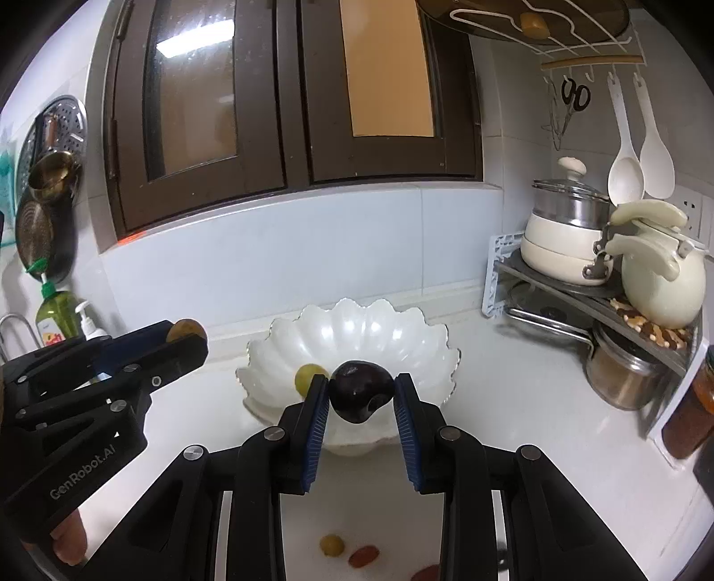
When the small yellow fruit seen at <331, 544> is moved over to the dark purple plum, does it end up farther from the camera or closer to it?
closer

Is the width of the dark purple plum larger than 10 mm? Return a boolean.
true

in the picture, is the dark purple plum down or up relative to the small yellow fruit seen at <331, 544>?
up

